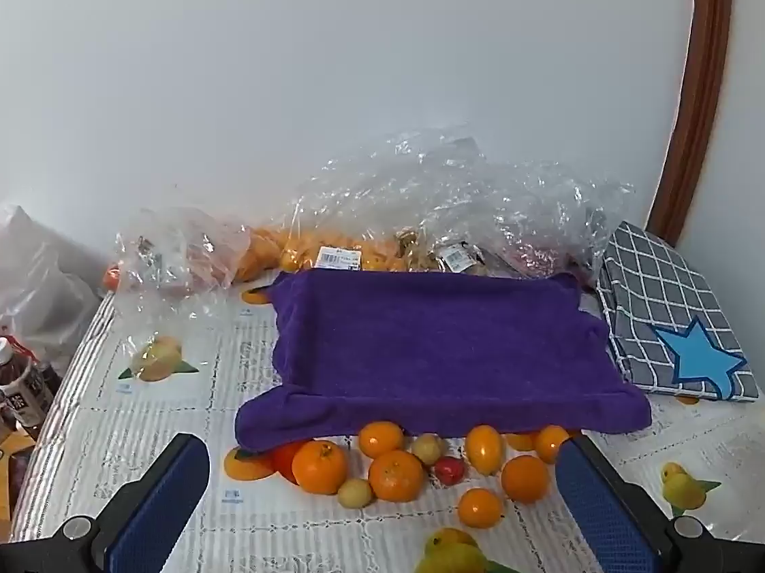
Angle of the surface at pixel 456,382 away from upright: 89°
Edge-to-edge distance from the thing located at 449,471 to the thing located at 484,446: 12 mm
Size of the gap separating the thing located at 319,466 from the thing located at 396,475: 16 mm
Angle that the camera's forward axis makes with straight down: 57°
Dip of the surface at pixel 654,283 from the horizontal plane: 22°
